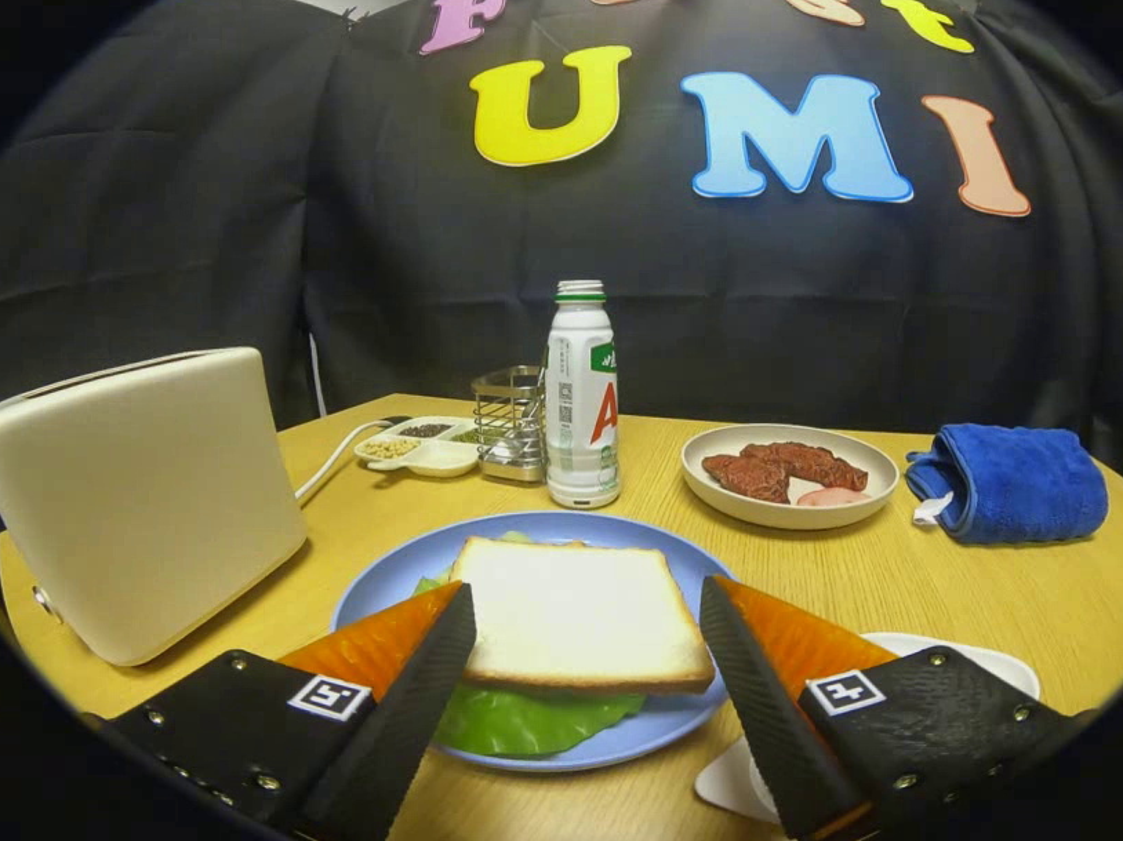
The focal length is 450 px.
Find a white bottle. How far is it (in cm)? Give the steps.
Position in the image: (582, 399)
Edges: (544, 395), (617, 393)
Size in the image = √((617 - 544)² + (395 - 393)²) = 73 px
Actual size ≈ 5.6 cm
Distance = focal length · actual size / size in the image = 450 · 5.6 / 73 = 34.5 cm
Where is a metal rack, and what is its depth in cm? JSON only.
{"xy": [509, 422], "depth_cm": 42.0}
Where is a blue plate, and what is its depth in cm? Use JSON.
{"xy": [380, 592], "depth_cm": 21.0}
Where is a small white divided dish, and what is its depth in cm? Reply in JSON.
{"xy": [415, 447], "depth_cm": 47.1}
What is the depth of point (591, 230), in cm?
67.6
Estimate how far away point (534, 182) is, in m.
0.683
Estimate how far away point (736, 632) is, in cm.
10.6
